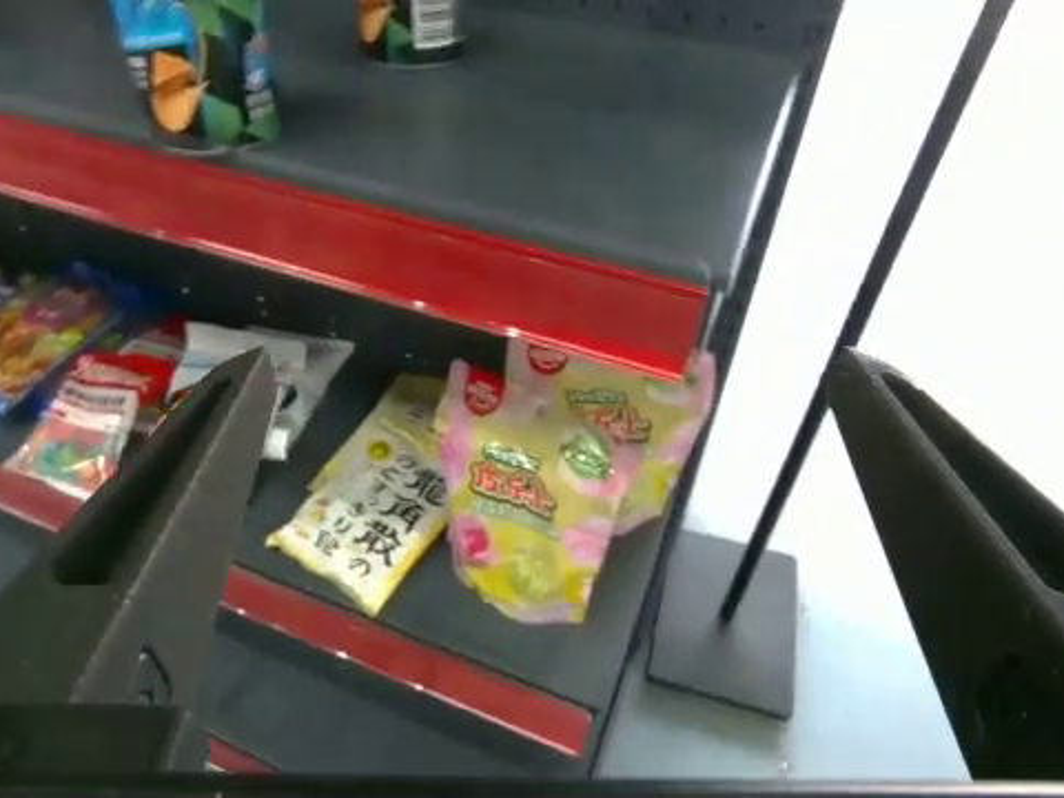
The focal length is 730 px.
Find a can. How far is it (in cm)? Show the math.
Pixel: (413, 36)
Endpoints: (360, 33), (462, 33)
Apparent span = 462 - 360 = 102 px
Physical span: about 6.1 cm
Depth = focal length * physical span / apparent span = 730 * 6.1 / 102 = 43.7 cm
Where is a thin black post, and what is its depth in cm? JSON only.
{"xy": [978, 45], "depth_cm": 60.4}
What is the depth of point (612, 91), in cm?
42.9
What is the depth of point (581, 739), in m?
0.586
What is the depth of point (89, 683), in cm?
6.5
